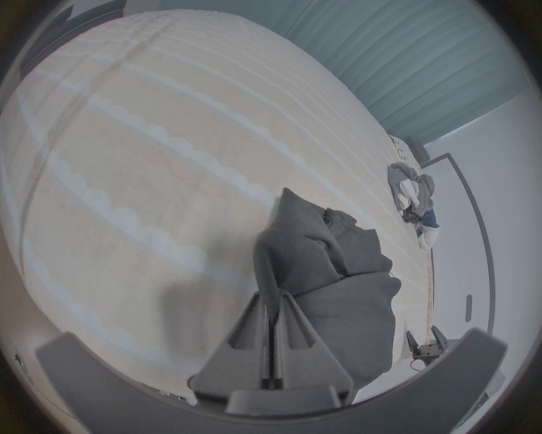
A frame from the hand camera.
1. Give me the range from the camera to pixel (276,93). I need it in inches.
Close to 8.3 in.
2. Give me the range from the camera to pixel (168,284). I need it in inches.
Close to 3.2 in.
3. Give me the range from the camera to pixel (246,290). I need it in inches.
Close to 4.3 in.
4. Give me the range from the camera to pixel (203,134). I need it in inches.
Close to 4.9 in.
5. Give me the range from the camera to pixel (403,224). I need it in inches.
Close to 15.4 in.
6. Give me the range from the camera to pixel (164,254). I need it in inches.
Close to 3.4 in.
